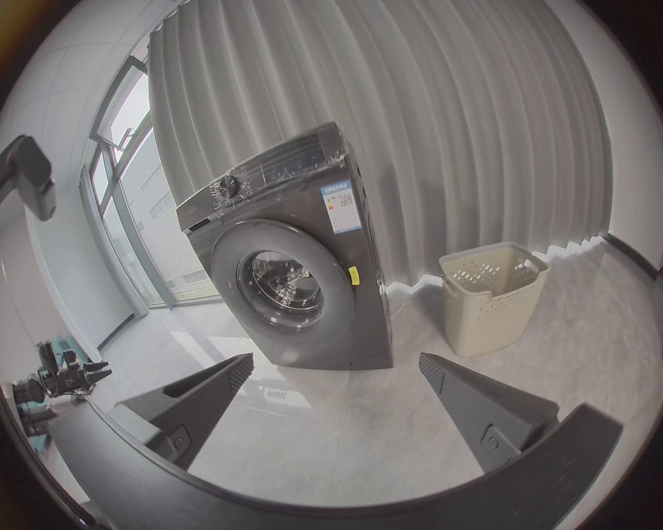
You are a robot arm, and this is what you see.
Of the spot at pixel column 467, row 293 and the spot at pixel column 201, row 183, the one with the larger depth is the spot at pixel column 201, row 183.
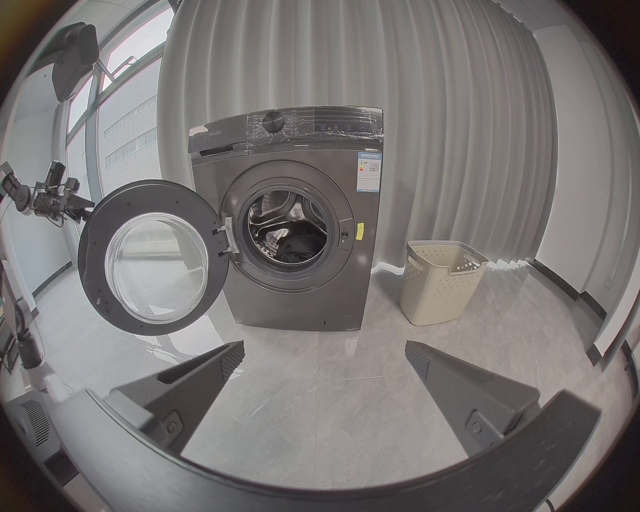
Of the spot at pixel column 296, row 197 and the spot at pixel column 307, row 305, the one with the larger depth is the spot at pixel column 307, row 305.
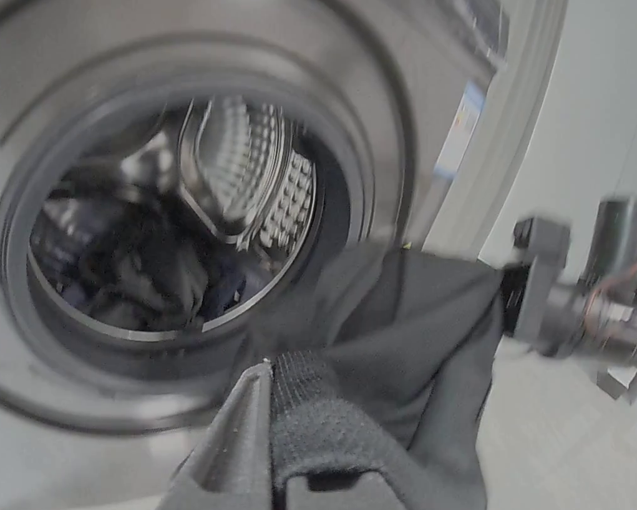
Of the spot at pixel column 550, row 80 and the spot at pixel column 133, row 391, the one with the larger depth is the spot at pixel column 550, row 80.
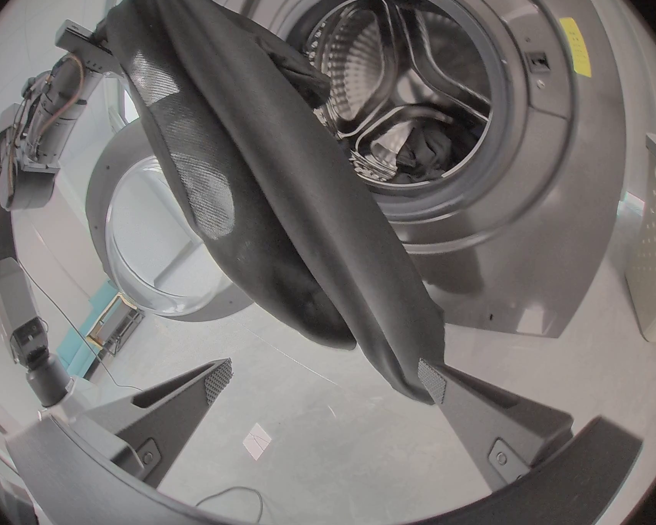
Of the spot at pixel column 427, row 93 and the spot at pixel column 468, row 185, the one with the larger depth is the spot at pixel column 427, row 93.
